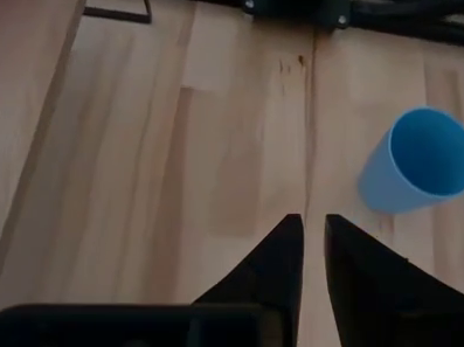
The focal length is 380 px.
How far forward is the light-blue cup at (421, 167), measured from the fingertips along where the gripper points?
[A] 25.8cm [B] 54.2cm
A
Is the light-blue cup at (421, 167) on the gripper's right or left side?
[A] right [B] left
A
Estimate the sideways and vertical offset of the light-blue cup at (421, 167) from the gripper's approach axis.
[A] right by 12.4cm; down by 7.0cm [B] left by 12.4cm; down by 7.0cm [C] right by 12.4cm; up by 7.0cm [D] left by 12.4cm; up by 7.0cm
A
